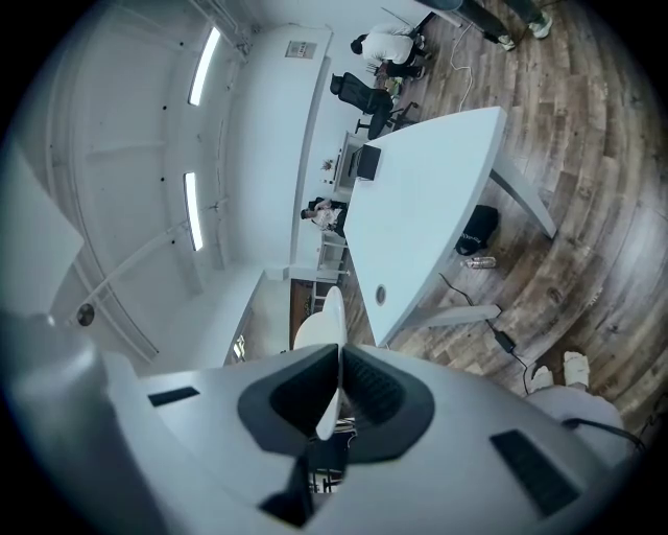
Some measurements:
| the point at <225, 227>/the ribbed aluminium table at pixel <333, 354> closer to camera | no ribbed aluminium table in view |
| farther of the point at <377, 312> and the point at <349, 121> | the point at <349, 121> |
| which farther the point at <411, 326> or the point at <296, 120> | the point at <296, 120> |
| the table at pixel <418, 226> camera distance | 32 centimeters |
